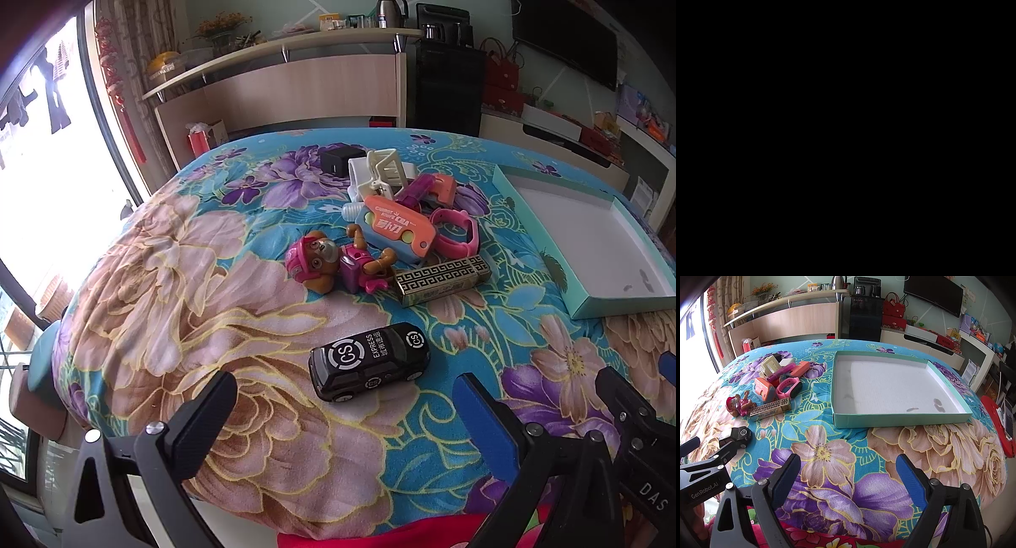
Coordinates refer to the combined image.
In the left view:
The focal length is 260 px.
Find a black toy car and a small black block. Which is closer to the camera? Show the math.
Black toy car: pixel (370, 361), depth ≈ 13.0 cm
Small black block: pixel (340, 161), depth ≈ 29.5 cm
Compare the depths: 13.0 < 29.5
Answer: black toy car
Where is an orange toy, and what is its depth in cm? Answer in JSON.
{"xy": [400, 231], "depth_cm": 19.8}
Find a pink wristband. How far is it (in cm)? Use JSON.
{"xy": [458, 234], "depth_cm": 22.7}
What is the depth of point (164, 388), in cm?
15.2
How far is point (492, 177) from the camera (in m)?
0.282
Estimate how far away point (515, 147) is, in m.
0.376
